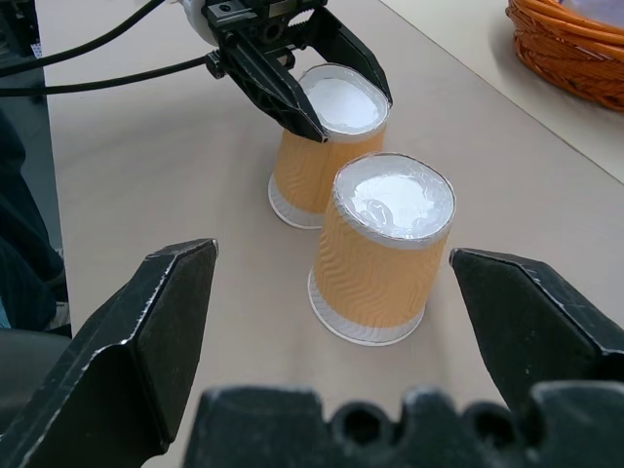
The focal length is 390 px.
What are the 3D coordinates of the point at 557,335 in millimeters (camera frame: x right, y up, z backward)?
(42, -17, -65)

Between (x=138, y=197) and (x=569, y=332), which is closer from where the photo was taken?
(x=569, y=332)

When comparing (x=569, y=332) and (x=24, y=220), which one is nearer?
(x=569, y=332)

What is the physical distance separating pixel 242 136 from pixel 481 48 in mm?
297

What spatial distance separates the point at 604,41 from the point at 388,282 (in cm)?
28.4

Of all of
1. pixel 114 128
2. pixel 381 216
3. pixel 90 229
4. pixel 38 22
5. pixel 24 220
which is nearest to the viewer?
pixel 381 216

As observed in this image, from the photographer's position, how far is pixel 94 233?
0.809 feet

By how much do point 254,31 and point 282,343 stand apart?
172 mm

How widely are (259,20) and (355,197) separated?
11.9 cm

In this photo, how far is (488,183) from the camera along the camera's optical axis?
0.950ft

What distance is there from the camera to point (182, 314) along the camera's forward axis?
0.074 metres

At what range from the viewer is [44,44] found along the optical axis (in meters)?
0.387

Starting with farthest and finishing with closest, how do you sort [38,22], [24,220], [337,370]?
[24,220] > [38,22] > [337,370]

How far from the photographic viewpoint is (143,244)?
0.801 ft

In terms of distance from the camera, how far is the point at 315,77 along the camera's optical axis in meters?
0.214

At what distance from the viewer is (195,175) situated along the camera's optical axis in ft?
0.931

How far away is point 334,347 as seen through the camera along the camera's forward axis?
8.24 inches

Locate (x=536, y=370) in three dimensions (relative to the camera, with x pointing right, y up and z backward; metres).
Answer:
(0.042, -0.025, -0.070)

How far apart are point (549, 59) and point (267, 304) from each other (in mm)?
341

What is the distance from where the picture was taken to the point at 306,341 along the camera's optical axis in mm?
211

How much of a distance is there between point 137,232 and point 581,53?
0.375 m

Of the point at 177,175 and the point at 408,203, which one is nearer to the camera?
the point at 408,203

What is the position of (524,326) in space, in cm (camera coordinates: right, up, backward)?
(4.1, -1.8, -7.3)
